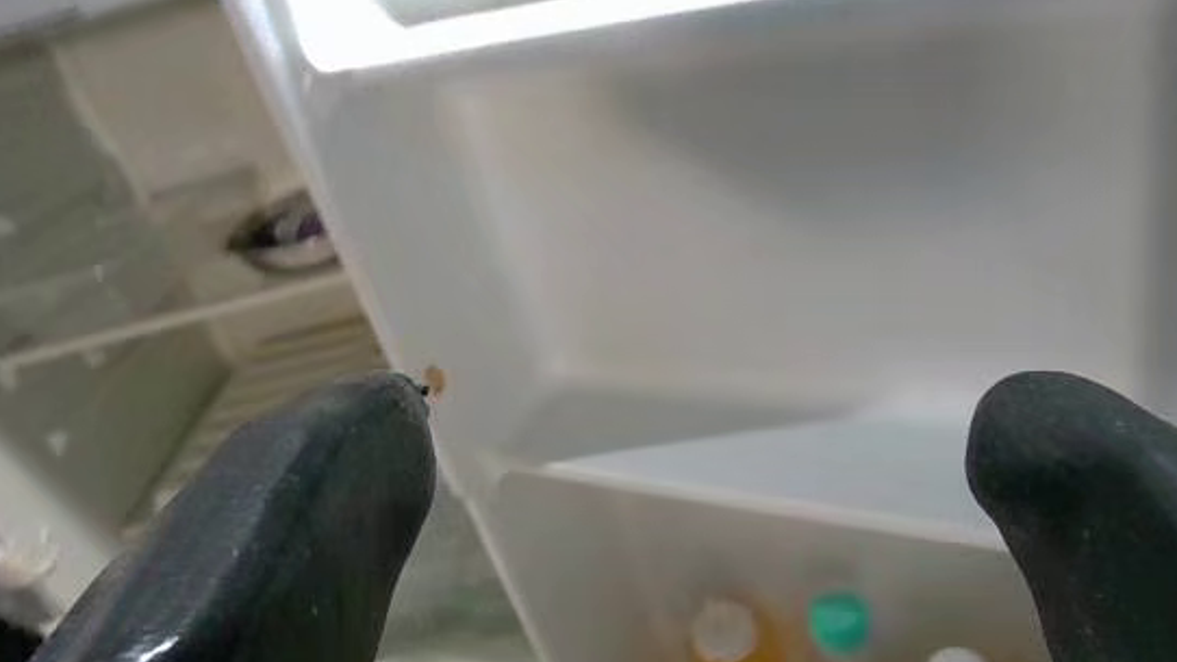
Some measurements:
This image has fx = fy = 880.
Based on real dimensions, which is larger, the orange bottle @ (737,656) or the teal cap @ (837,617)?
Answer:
the orange bottle
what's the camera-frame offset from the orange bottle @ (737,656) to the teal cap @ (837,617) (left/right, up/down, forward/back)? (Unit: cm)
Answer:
right: 4.5 cm, up: 4.3 cm, back: 7.0 cm
